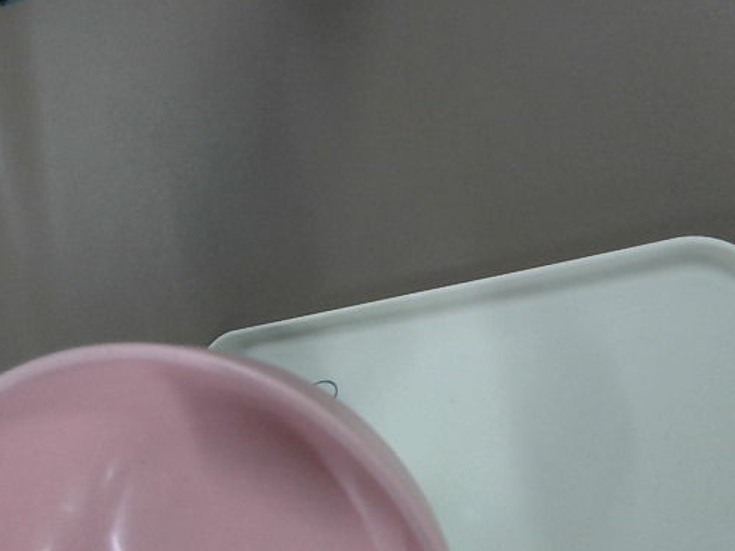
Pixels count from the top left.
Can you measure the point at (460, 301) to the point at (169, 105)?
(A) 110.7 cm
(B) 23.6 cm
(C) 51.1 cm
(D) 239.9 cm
B
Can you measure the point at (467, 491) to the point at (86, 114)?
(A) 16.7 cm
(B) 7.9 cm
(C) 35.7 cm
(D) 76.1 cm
C
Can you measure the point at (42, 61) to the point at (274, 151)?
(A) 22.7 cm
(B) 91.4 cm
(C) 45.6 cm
A
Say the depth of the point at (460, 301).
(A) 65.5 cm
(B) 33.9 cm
B
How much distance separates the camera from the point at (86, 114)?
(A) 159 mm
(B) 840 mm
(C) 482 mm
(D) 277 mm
C
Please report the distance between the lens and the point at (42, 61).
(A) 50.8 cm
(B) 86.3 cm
A
